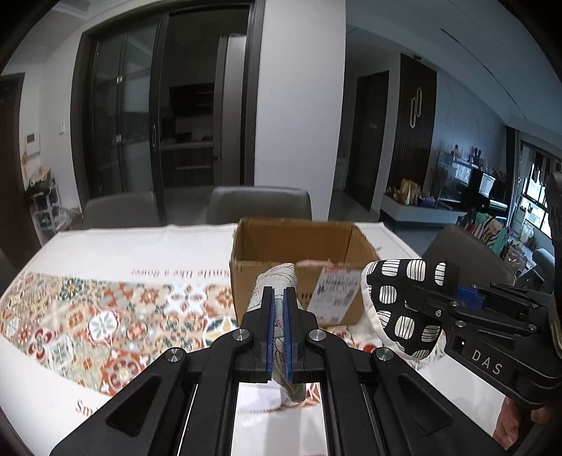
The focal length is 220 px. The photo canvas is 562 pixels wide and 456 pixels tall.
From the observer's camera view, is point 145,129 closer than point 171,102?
Yes

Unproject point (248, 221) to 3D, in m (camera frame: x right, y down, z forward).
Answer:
(-0.058, -0.033, 0.409)

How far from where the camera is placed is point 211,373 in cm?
5.7

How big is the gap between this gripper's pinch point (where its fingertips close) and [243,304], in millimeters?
214

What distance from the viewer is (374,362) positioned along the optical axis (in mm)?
61

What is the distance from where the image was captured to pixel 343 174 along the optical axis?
354.5 centimetres

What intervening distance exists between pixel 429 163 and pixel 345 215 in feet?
4.74

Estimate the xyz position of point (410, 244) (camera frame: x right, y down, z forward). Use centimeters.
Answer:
(145.4, 6.3, 207.4)

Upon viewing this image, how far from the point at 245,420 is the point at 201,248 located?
1.506ft

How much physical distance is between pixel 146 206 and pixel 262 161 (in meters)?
0.90

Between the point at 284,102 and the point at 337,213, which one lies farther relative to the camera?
the point at 337,213

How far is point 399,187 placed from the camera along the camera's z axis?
2.38 metres

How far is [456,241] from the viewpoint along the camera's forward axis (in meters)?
0.53

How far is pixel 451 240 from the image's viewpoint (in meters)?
0.54

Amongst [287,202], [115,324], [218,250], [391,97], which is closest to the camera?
[115,324]

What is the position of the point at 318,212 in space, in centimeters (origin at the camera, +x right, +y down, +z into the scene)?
(31.1, -20.3, 164.3)

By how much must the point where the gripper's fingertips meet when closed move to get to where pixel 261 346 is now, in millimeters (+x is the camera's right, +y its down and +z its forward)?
(-6, 6, -56)

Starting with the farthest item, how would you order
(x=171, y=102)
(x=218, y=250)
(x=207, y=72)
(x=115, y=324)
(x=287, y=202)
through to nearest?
(x=171, y=102)
(x=207, y=72)
(x=287, y=202)
(x=218, y=250)
(x=115, y=324)

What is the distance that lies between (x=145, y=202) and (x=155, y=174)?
903 millimetres

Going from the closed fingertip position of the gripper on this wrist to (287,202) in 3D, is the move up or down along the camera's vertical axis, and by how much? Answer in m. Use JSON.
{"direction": "up", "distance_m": 0.162}

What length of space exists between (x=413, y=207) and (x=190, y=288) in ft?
8.17

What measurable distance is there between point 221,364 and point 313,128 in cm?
149.9

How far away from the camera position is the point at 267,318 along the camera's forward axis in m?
0.09

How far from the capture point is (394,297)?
0.15 m

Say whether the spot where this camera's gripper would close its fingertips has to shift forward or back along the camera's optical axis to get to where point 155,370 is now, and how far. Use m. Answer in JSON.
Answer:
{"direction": "back", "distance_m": 0.076}

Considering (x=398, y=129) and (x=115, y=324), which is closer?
(x=115, y=324)

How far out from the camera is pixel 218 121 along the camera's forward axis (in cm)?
141.3
